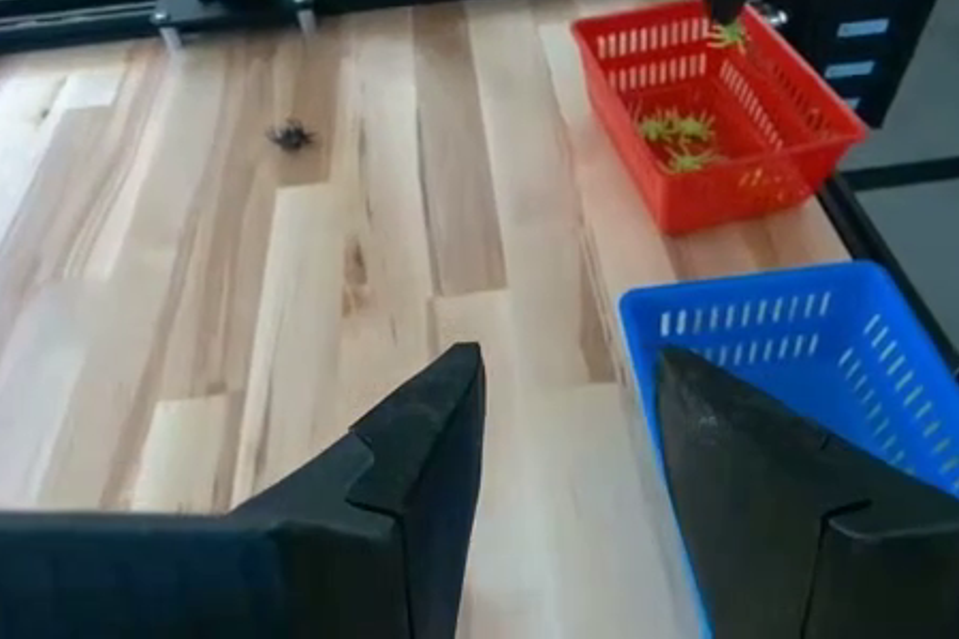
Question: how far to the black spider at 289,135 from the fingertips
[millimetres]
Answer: 398mm

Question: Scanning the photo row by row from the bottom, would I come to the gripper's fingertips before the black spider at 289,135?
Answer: yes

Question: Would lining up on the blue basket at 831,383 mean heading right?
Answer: yes

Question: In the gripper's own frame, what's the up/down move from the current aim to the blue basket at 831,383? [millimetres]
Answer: 105mm down

